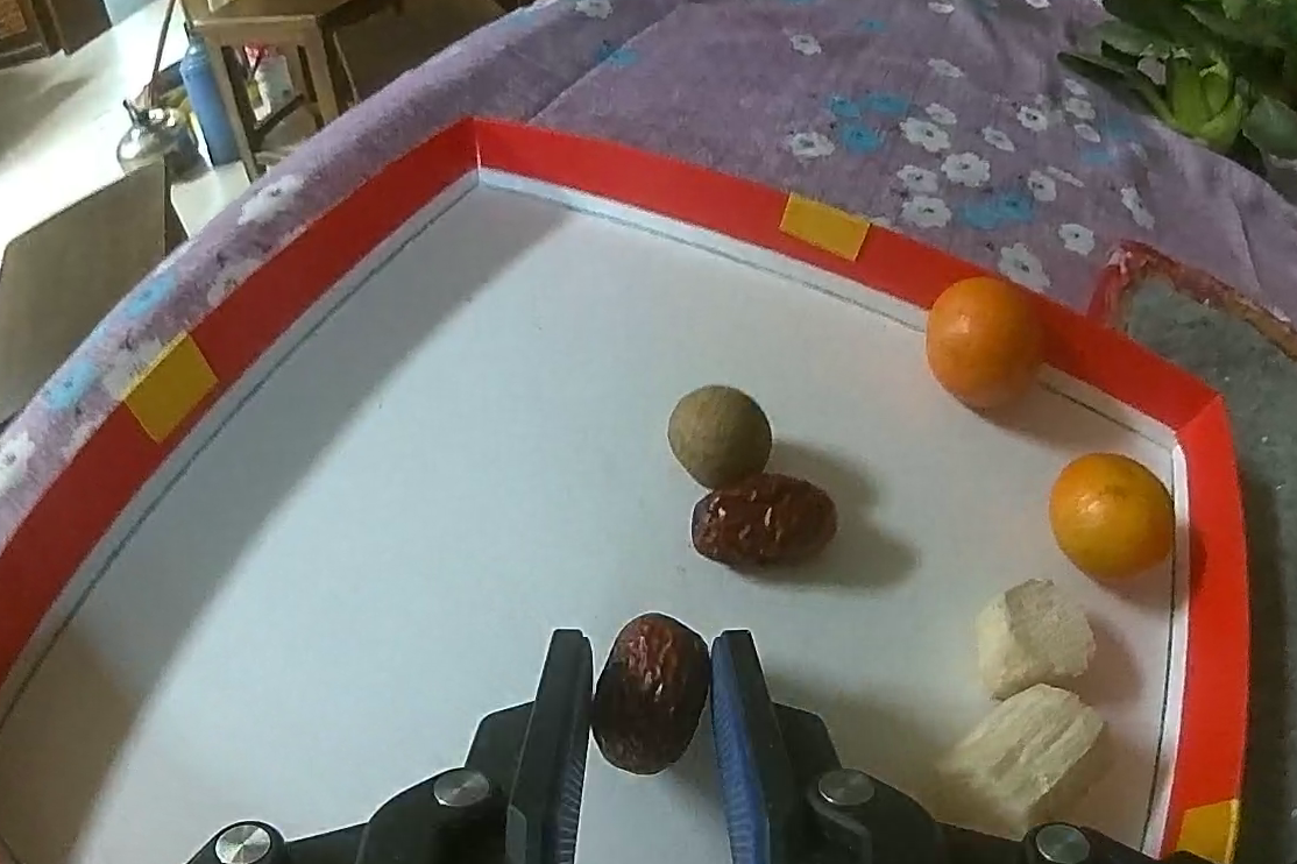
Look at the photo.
* **the dark wrinkled date at pixel [769, 519] max extent:** 3 cm
* **the dark wrinkled date at pixel [769, 519] measured width:** 2 cm
* **which farther the purple floral cloth at pixel [736, 47] vs the dark wrinkled date at pixel [769, 519]:** the purple floral cloth
* **the orange fruit at pixel [1111, 509] depth:** 14 cm
